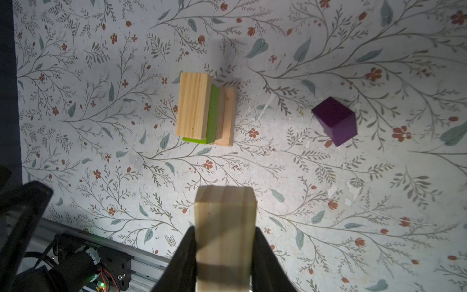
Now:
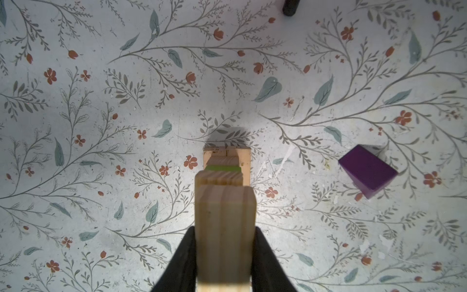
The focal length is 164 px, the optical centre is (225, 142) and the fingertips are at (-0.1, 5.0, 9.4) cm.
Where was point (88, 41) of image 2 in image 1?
[139, 14]
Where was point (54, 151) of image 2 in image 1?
[109, 90]
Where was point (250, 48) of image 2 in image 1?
[246, 16]
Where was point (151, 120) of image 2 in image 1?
[171, 70]
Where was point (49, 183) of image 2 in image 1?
[103, 113]
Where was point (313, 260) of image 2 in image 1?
[284, 197]
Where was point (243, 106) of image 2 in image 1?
[237, 61]
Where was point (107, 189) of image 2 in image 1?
[137, 120]
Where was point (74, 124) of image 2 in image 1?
[123, 72]
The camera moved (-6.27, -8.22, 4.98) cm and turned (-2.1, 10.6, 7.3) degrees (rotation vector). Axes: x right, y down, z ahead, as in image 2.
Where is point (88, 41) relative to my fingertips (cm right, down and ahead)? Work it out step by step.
Match in image 1: (139, 14)
Lens distortion: small, but non-square pixels can throw off triangulation
Depth by eye: about 19.1 cm
Right of the camera: about -16.0 cm
Down from the camera: about -11.1 cm
From the fingertips = (right, down, depth) - fingertips = (-16.0, -11.1, 19.1) - (-0.1, 5.0, 9.4) = (-15.9, -16.1, 9.7) cm
Between the fingers? no
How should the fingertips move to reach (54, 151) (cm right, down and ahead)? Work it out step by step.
Match in image 1: (109, 90)
Lens distortion: small, but non-square pixels can throw off triangulation
Depth by eye: about 21.3 cm
Right of the camera = (x - centre x) * depth / focal length = (54 - 225) * 21.3 / 164 = -22.2 cm
Down from the camera = (y - centre y) * depth / focal length = (151 - 142) * 21.3 / 164 = 1.2 cm
From the fingertips = (right, down, depth) - fingertips = (-22.2, 1.2, 21.3) - (-0.1, 5.0, 9.4) = (-22.1, -3.8, 11.9) cm
Between the fingers? no
